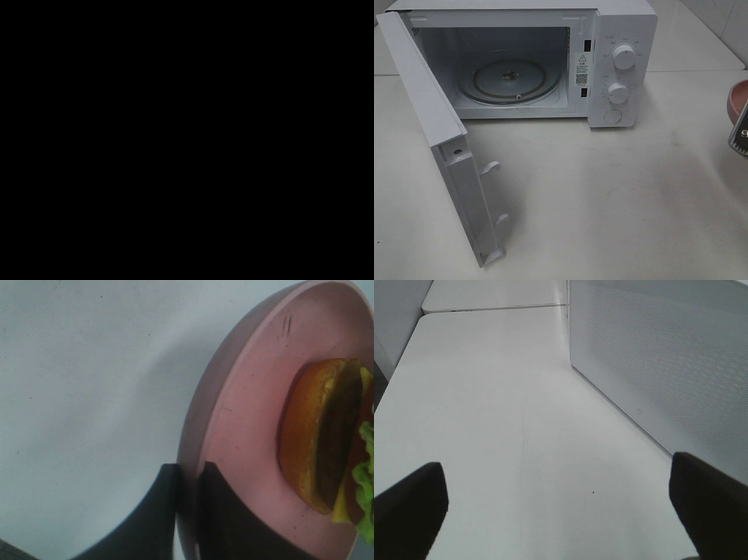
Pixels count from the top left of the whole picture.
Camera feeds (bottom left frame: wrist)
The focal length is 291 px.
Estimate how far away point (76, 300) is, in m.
0.24
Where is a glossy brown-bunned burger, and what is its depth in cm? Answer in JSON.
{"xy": [322, 438], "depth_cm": 15.8}
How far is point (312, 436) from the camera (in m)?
0.16
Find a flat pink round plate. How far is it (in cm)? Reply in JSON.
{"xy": [245, 426], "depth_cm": 15.4}
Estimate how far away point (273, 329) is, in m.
0.15
